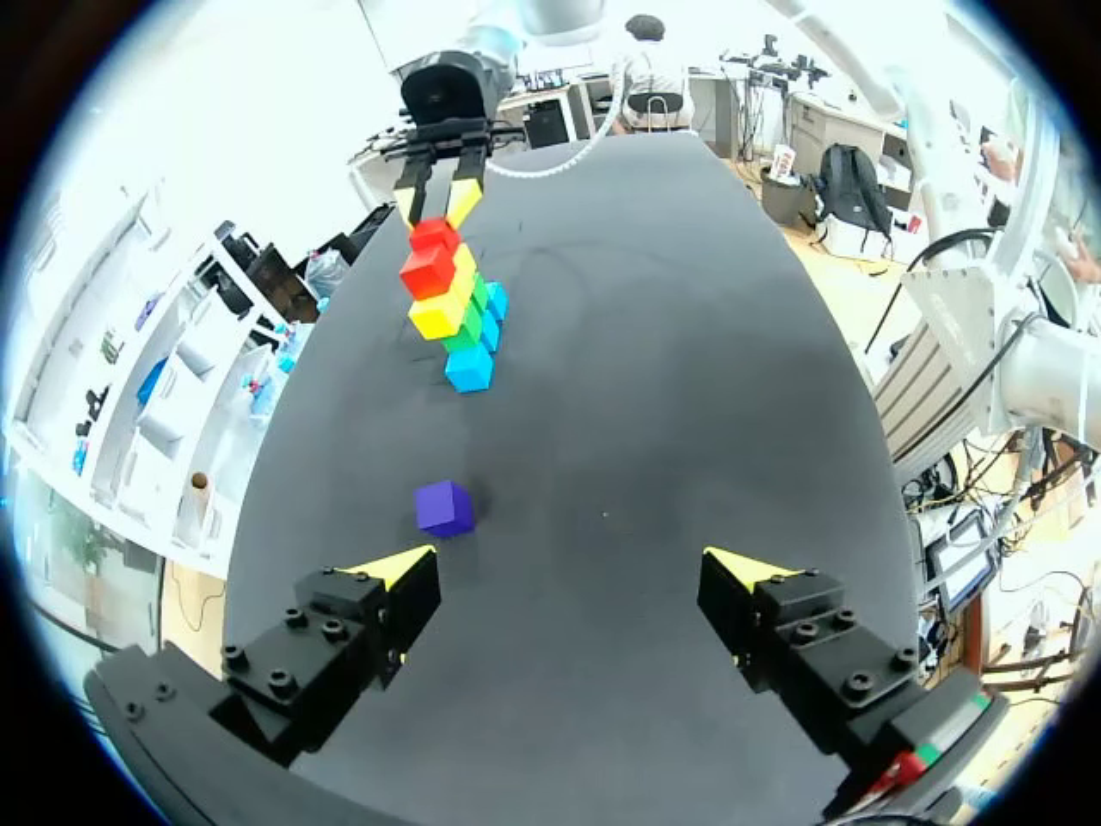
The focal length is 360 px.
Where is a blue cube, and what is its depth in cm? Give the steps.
Pixel: (468, 370)
Endpoints: (463, 350), (477, 389)
Size in the image = √((477 - 463)² + (389 - 350)²) = 41 px
Real size ≈ 3.6 cm
Distance = focal length · real size / size in the image = 360 · 3.6 / 41 = 31.6 cm
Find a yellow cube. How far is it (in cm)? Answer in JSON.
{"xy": [437, 317], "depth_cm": 25.2}
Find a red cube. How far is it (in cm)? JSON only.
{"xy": [430, 267], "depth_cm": 23.0}
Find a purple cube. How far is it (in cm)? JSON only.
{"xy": [444, 511], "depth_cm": 22.8}
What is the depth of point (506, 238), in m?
0.445
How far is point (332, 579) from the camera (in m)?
0.067
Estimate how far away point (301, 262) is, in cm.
163.7
